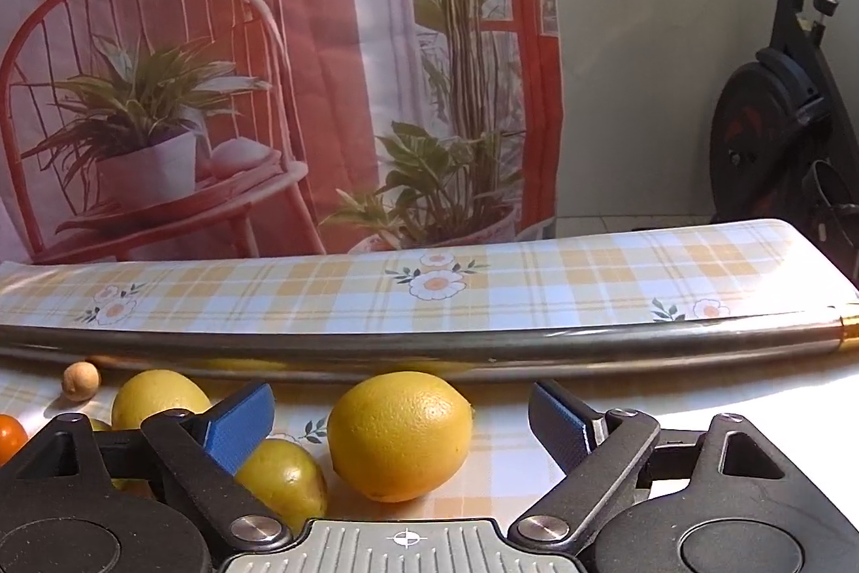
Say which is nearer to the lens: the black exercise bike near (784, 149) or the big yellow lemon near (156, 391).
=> It's the big yellow lemon.
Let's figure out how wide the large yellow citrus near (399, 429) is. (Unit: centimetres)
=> Looks like 5.9 cm.
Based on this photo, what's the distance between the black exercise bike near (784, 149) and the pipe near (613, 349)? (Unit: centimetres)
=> 83.8 cm or so.
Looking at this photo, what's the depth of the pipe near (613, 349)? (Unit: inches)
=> 9.0 in.
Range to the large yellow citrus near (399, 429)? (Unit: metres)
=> 0.180 m, roughly.
